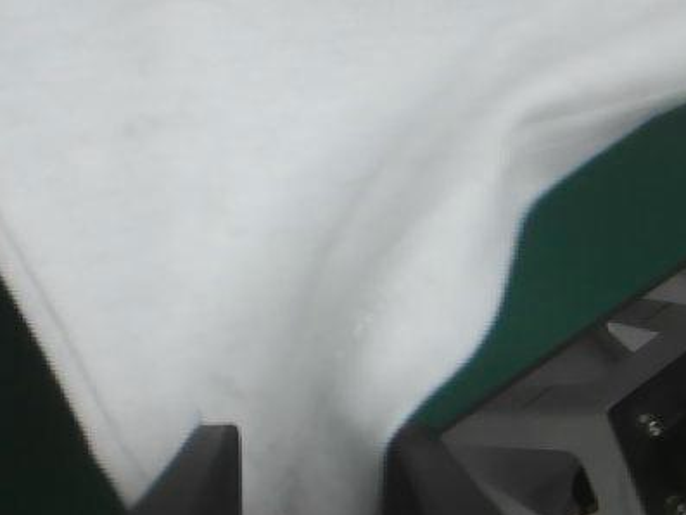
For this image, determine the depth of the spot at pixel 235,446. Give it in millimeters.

The spot at pixel 235,446 sits about 108 millimeters away.

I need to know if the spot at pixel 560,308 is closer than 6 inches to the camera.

No

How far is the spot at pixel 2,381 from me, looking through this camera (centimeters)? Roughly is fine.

The depth is 17 centimeters.

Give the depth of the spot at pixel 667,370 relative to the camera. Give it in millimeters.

It's about 301 millimeters away.

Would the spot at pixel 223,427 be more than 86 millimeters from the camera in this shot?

Yes

